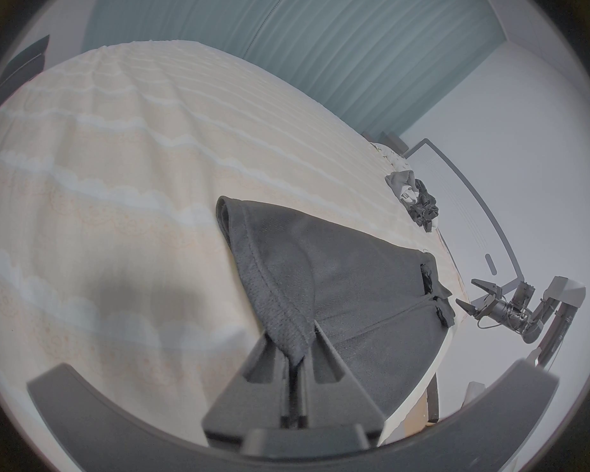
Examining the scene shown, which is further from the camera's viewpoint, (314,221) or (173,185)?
(314,221)

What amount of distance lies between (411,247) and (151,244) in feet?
1.614

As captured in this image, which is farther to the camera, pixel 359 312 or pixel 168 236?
pixel 359 312

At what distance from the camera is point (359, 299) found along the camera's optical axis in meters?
0.146

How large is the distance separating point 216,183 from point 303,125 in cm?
34.9

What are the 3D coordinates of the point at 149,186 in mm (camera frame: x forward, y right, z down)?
(89, -102, -34)

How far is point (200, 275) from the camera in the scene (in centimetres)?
8.9

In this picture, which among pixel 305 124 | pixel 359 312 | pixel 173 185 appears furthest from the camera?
pixel 305 124

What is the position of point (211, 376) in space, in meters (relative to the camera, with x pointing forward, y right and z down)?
(0.064, -0.043, 0.073)

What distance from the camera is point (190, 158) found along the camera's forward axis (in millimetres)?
120

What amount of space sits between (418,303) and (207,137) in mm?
373

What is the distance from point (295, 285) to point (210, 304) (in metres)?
0.051

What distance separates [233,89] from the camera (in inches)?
10.43

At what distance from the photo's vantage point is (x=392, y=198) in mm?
522

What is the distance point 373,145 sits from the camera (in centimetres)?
127.1

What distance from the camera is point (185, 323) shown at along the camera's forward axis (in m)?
0.071

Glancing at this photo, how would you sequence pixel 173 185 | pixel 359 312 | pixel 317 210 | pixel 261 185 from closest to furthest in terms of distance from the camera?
pixel 173 185
pixel 359 312
pixel 261 185
pixel 317 210

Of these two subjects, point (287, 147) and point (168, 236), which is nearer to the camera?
point (168, 236)

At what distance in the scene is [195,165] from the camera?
119 mm

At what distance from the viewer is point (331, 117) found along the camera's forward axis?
0.829m

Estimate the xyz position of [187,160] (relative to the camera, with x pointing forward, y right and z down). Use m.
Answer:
(0.117, -0.091, -0.064)

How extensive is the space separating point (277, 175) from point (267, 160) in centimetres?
2.6

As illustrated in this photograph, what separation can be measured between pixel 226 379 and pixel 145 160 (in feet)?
0.520
